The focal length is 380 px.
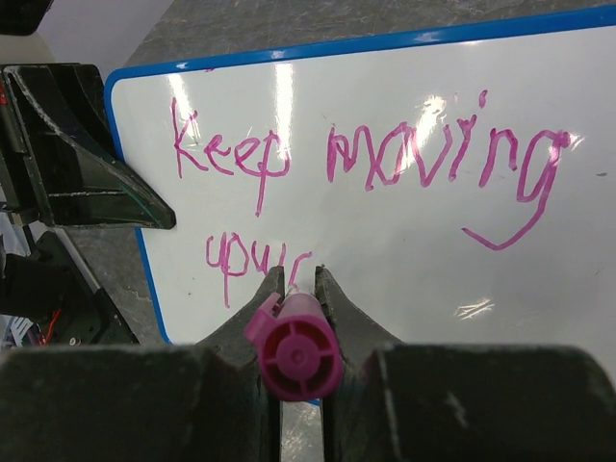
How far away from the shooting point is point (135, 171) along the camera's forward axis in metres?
0.25

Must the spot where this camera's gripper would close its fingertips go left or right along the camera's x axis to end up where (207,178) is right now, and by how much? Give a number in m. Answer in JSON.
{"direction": "left", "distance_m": 0.056}

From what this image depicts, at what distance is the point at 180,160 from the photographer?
228mm

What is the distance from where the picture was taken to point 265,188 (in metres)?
0.21

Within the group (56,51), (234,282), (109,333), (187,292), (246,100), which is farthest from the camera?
(56,51)

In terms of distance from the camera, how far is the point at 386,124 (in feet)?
0.54

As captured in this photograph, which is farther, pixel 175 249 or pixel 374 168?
pixel 175 249

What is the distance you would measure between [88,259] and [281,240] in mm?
342

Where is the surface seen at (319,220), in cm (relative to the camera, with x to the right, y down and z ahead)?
(0.7, -0.6, 19.7)

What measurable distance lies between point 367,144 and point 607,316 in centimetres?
12.0

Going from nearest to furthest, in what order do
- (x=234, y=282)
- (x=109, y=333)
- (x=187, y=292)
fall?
(x=234, y=282)
(x=187, y=292)
(x=109, y=333)

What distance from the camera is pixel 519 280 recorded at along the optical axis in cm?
15.9

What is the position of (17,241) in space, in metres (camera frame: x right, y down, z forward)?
(-0.395, 0.013, 0.509)

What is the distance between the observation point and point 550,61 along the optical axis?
0.430 ft

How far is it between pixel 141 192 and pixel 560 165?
0.23 meters

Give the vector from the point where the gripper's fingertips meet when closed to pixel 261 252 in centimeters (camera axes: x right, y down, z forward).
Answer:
(-2.4, -0.6, 7.3)

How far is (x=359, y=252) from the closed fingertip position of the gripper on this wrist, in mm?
52

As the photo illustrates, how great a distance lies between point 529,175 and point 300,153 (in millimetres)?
101

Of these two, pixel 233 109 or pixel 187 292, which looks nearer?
pixel 233 109

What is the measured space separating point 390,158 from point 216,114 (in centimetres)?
9.9

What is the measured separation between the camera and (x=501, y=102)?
0.466 feet

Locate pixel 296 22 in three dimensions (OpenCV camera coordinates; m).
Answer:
(-0.011, -0.240, 0.429)

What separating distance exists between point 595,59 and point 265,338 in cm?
14.1

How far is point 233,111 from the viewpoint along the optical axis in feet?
0.65

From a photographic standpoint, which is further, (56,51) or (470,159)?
(56,51)

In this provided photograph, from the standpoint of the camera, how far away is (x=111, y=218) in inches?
10.06

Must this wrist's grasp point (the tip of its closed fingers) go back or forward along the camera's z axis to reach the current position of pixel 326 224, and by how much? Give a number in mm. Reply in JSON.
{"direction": "forward", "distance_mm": 46}
